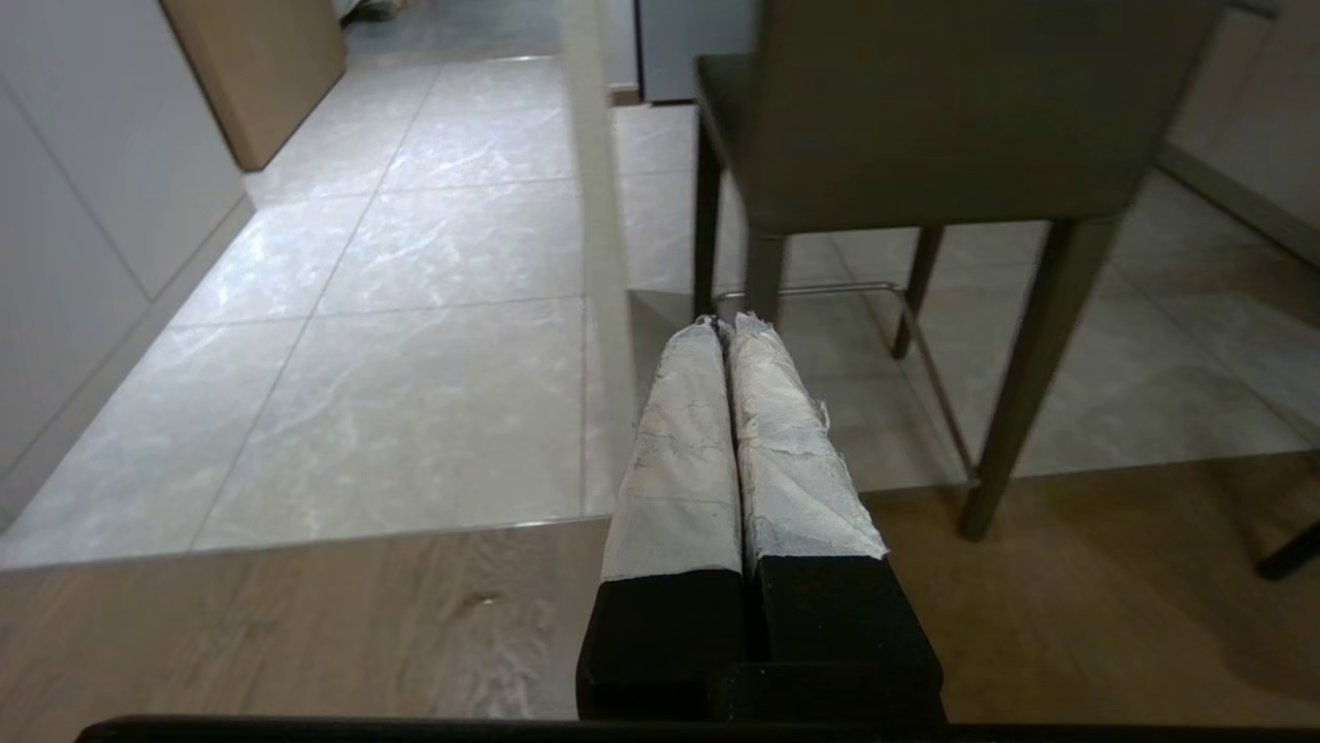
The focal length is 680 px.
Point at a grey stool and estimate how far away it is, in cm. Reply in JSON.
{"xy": [928, 115], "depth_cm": 57.2}
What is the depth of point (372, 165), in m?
2.089
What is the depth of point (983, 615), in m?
0.928
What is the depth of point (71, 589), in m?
1.006
